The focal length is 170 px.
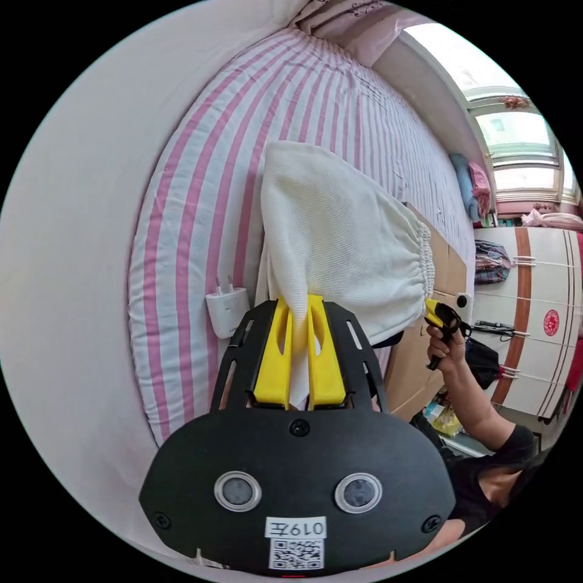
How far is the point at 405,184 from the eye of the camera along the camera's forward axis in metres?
0.484

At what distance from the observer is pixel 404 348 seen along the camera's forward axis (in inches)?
18.60

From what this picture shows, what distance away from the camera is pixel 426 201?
1.949 ft

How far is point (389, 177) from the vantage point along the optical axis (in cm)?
42.3

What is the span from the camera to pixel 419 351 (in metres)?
0.548

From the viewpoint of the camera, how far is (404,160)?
1.638ft

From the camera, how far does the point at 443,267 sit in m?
0.666

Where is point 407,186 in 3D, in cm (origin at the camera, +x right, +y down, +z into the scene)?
(43.9, -41.8, 49.5)

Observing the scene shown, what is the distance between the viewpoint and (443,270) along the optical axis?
657mm

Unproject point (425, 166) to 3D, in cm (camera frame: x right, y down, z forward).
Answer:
(78.0, -75.9, 65.7)

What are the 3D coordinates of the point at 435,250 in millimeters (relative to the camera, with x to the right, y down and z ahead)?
(626, -195, 591)

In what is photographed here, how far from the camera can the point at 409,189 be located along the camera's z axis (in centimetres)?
49.8
